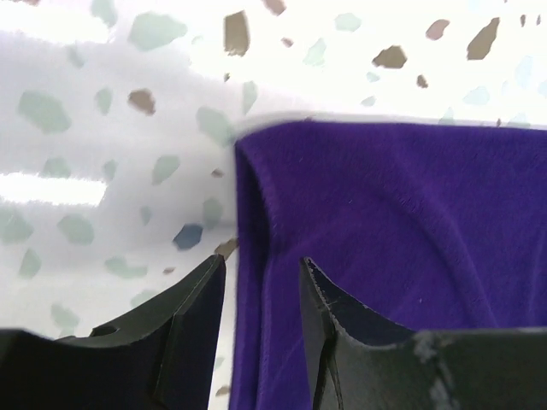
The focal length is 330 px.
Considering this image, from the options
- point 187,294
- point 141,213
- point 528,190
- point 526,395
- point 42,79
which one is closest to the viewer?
point 526,395

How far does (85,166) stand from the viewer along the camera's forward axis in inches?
5.46

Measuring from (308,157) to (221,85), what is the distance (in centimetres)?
5.4

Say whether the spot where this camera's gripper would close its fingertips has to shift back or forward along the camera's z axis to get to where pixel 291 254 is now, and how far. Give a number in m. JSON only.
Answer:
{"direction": "forward", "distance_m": 0.035}

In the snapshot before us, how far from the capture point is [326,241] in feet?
0.618

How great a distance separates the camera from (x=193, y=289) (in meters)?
0.101

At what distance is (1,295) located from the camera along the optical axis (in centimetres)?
14.6

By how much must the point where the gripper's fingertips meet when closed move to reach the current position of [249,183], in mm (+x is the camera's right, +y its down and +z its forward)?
(-6, -36, 15)

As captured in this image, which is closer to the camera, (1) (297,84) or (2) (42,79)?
(2) (42,79)

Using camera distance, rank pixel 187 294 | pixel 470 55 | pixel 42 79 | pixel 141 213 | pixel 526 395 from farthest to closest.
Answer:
1. pixel 470 55
2. pixel 141 213
3. pixel 42 79
4. pixel 187 294
5. pixel 526 395

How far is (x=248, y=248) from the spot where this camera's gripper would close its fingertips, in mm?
29

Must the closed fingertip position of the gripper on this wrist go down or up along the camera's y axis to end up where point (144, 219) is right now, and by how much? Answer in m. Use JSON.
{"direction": "up", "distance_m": 0.019}

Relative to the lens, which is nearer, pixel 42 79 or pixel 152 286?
pixel 42 79

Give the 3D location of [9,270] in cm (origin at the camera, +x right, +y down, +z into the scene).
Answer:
(-11.7, 2.7, 14.3)

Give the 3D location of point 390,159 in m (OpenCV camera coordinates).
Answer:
(0.060, -0.026, 0.180)

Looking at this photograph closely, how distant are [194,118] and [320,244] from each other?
95 mm

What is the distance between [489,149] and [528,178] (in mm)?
48

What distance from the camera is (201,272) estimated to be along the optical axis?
119mm

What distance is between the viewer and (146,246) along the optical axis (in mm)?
159

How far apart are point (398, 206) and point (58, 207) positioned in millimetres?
172

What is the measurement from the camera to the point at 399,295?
22.2 centimetres

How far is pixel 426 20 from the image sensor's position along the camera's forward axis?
16.4 cm

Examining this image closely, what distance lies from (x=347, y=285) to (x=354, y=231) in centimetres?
3.7

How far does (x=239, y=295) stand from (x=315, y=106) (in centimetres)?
10.8

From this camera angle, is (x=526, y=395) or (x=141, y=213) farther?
(x=141, y=213)

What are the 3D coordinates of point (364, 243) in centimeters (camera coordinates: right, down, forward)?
(5.0, 2.1, 19.6)

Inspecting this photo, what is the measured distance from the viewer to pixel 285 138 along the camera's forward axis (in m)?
0.161
